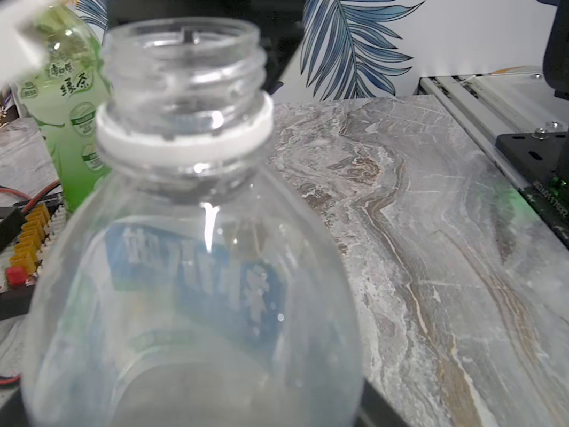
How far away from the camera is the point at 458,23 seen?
0.564 metres

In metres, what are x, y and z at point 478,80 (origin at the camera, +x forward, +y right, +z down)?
(0.576, 0.269, -0.183)

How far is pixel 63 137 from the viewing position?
0.741 ft

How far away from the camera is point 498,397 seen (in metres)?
0.232

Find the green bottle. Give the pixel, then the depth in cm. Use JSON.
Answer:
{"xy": [69, 107], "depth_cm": 21.6}

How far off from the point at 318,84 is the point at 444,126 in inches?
8.40

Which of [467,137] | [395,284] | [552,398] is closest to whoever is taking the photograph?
[552,398]

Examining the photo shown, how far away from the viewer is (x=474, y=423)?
22.0cm

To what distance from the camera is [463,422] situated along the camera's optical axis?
22.0 centimetres

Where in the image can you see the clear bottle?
[192,302]

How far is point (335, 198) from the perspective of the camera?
367 mm

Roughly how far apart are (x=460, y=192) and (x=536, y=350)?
0.502ft

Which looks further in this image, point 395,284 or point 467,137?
point 467,137

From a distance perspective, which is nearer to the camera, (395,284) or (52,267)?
(52,267)

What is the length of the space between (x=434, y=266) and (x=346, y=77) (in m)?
0.392

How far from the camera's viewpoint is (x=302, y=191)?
378 mm

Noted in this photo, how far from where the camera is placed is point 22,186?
0.382 m

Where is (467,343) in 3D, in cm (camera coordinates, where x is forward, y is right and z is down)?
(25.5, 10.2, 6.8)

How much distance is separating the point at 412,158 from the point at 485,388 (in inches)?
9.48
